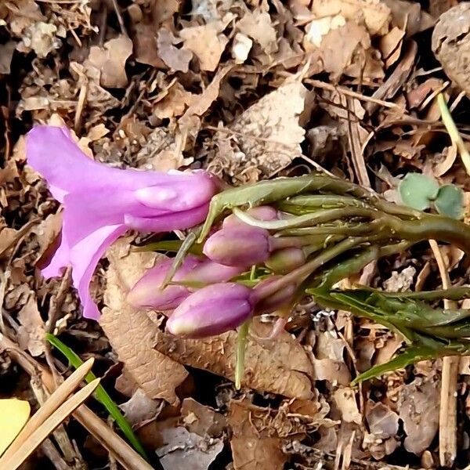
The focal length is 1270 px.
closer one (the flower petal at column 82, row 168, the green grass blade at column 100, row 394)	the flower petal
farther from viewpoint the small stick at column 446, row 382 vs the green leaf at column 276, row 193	the small stick
